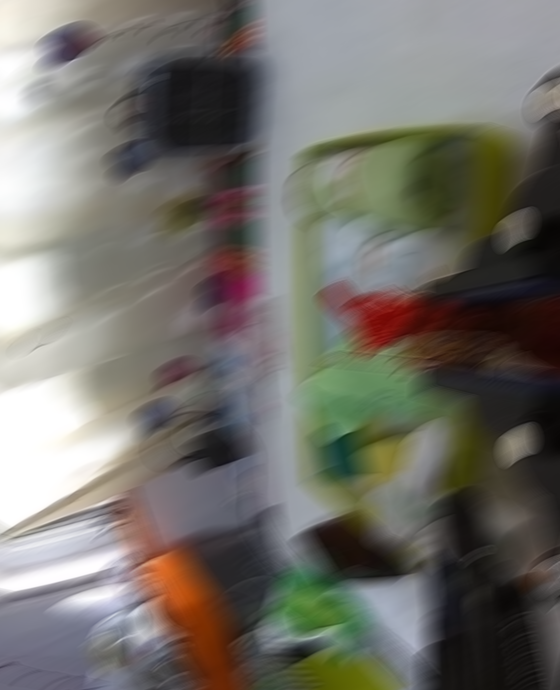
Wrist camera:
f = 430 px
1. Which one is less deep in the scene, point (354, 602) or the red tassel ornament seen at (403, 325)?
the red tassel ornament seen at (403, 325)
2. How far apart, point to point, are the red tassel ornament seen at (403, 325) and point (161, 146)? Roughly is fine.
36 cm
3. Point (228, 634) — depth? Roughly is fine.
52 cm
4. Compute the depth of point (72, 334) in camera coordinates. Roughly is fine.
49 cm
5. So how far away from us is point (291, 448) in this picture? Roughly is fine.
48 cm
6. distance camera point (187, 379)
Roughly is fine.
61 cm
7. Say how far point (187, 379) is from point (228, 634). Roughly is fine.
38 cm
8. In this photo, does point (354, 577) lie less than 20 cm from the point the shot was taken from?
no
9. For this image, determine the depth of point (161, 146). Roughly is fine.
39 cm
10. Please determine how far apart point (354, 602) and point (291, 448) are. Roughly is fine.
20 cm
